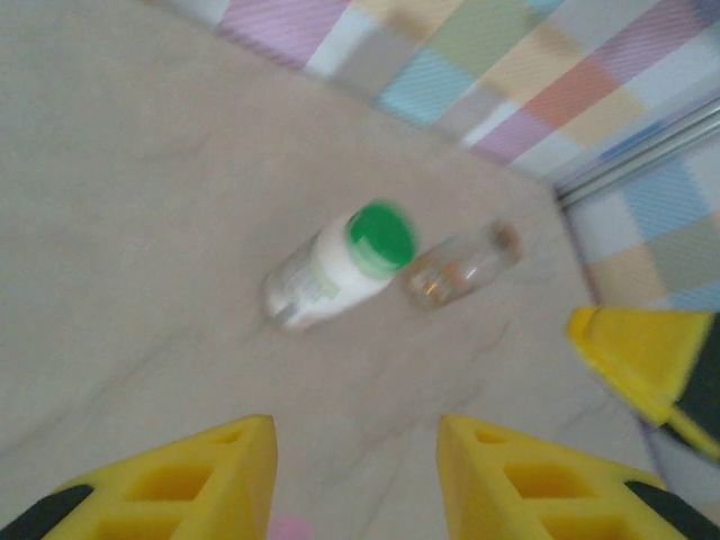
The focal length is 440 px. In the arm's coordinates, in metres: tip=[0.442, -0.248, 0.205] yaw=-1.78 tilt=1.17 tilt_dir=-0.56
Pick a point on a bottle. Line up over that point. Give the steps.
Bottle: pixel (353, 258)
Spot straight below the gripper: (123, 508)
Gap right in the image ≈ 0.059 m
Gap up in the image ≈ 0.115 m
Image right, in the arm's axes = (cos(yaw), sin(yaw)) = (cos(-1.78), sin(-1.78)) = (-0.208, -0.978)
Image up, in the arm's axes = (-sin(yaw), cos(yaw)) = (0.978, -0.208)
Move = gap right * image right + gap up * image up = 0.059 * (-0.208, -0.978) + 0.115 * (0.978, -0.208) = (0.100, -0.082) m
Target = tip + move = (0.442, -0.248) + (0.100, -0.082) = (0.542, -0.330) m
Length of the move = sqrt(0.100^2 + (-0.082)^2) = 0.129 m
Lined up before moving (within 0.02 m)? 0.129 >= 0.02, so no
